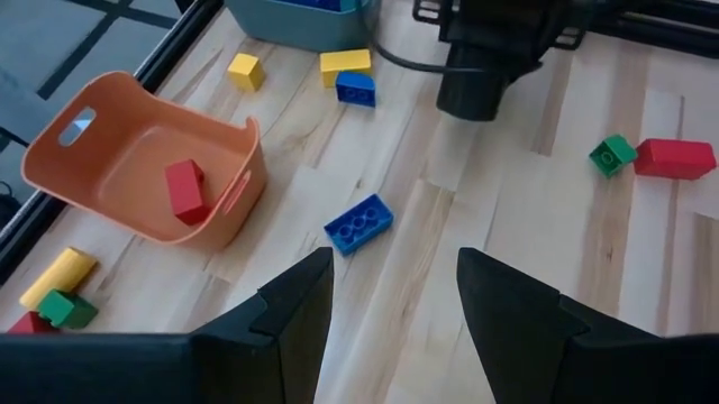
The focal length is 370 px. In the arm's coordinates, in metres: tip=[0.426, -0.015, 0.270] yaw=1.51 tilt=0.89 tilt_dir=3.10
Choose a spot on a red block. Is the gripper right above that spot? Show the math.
Red block: at (672, 158)
Spot straight below the gripper: (381, 371)
Offset right in the image: about 0.303 m
Offset up in the image: about 0.192 m
Image right, in the arm's axes = (cos(yaw), sin(yaw)) = (cos(1.51), sin(1.51)) = (0.061, 0.998)
Image up, in the arm's axes = (-sin(yaw), cos(yaw)) = (-0.998, 0.061)
Move = offset right * image right + offset up * image up = 0.303 * (0.061, 0.998) + 0.192 * (-0.998, 0.061) = (-0.173, 0.314) m
Target = tip + move = (0.426, -0.015) + (-0.173, 0.314) = (0.253, 0.299) m
Distance to move = sqrt((-0.173)^2 + 0.314^2) = 0.359 m
Lined up (within 0.02 m)? 0.359 >= 0.02, so no
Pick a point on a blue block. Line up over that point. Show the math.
Blue block: at (363, 222)
Spot straight below the gripper: (381, 371)
Offset right in the image: about -0.015 m
Offset up in the image: about 0.134 m
Image right, in the arm's axes = (cos(yaw), sin(yaw)) = (cos(1.51), sin(1.51)) = (0.061, 0.998)
Image up, in the arm's axes = (-sin(yaw), cos(yaw)) = (-0.998, 0.061)
Move = offset right * image right + offset up * image up = -0.015 * (0.061, 0.998) + 0.134 * (-0.998, 0.061) = (-0.135, -0.007) m
Target = tip + move = (0.426, -0.015) + (-0.135, -0.007) = (0.291, -0.022) m
Distance to move = sqrt((-0.135)^2 + (-0.007)^2) = 0.135 m
Already lined up (within 0.02 m)? 0.135 >= 0.02, so no
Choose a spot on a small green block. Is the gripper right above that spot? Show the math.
Small green block: at (65, 309)
Spot straight below the gripper: (381, 371)
Offset right in the image: about -0.288 m
Offset up in the image: about 0.048 m
Image right, in the arm's axes = (cos(yaw), sin(yaw)) = (cos(1.51), sin(1.51)) = (0.061, 0.998)
Image up, in the arm's axes = (-sin(yaw), cos(yaw)) = (-0.998, 0.061)
Move = offset right * image right + offset up * image up = -0.288 * (0.061, 0.998) + 0.048 * (-0.998, 0.061) = (-0.065, -0.284) m
Target = tip + move = (0.426, -0.015) + (-0.065, -0.284) = (0.361, -0.299) m
Distance to move = sqrt((-0.065)^2 + (-0.284)^2) = 0.291 m
Lined up (within 0.02 m)? 0.291 >= 0.02, so no
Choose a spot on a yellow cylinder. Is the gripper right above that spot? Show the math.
Yellow cylinder: at (71, 267)
Spot straight below the gripper: (381, 371)
Offset right in the image: about -0.302 m
Offset up in the image: about 0.089 m
Image right, in the arm's axes = (cos(yaw), sin(yaw)) = (cos(1.51), sin(1.51)) = (0.061, 0.998)
Image up, in the arm's axes = (-sin(yaw), cos(yaw)) = (-0.998, 0.061)
Move = offset right * image right + offset up * image up = -0.302 * (0.061, 0.998) + 0.089 * (-0.998, 0.061) = (-0.107, -0.296) m
Target = tip + move = (0.426, -0.015) + (-0.107, -0.296) = (0.319, -0.311) m
Distance to move = sqrt((-0.107)^2 + (-0.296)^2) = 0.315 m
Lined up (within 0.02 m)? 0.315 >= 0.02, so no
